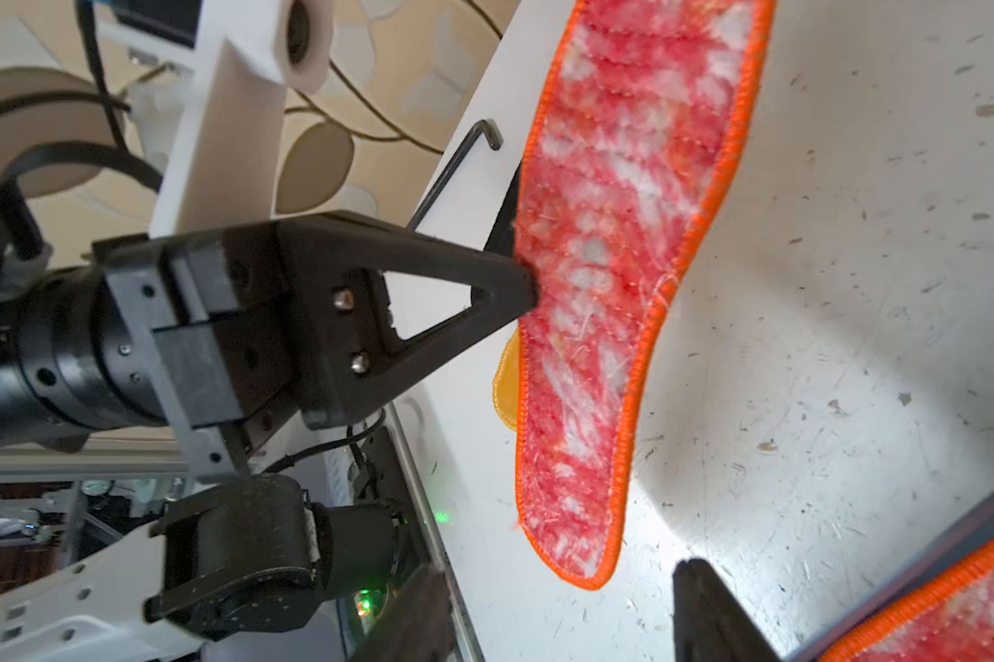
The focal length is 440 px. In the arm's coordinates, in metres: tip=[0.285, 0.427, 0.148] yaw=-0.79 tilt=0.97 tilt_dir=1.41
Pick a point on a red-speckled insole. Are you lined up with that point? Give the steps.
Red-speckled insole: at (642, 122)
Going straight down, the gripper lands at: (756, 533)
Error right in the picture: about 0.012 m (as if seen from straight overhead; perspective puts the point's pixel left of the landing spot)
Error up in the picture: about 0.122 m
Picture right, in the arm's axes = (cos(yaw), sin(yaw)) = (cos(-0.79), sin(-0.79)) = (0.704, -0.710)
Picture up, in the arm's axes = (-sin(yaw), cos(yaw)) = (0.710, 0.704)
Move = error right * picture right + error up * picture up = 0.012 * (0.704, -0.710) + 0.122 * (0.710, 0.704) = (0.095, 0.077) m
New position = tip + move = (0.285, 0.427) + (0.095, 0.077) = (0.380, 0.504) m
Length of the move = sqrt(0.095^2 + 0.077^2) = 0.122 m
Lined up (within 0.02 m)? 0.122 >= 0.02, so no
